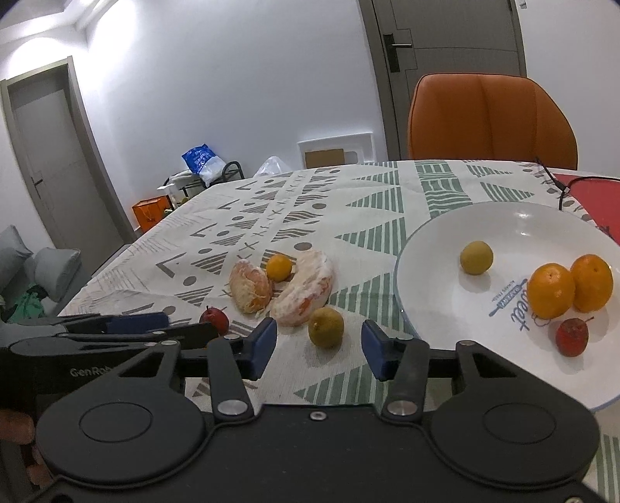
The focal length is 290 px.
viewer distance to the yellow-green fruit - 19 cm
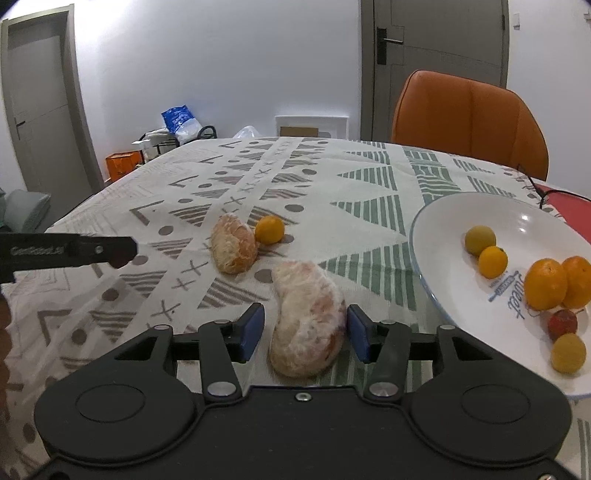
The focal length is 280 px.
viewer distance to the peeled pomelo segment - 13 cm
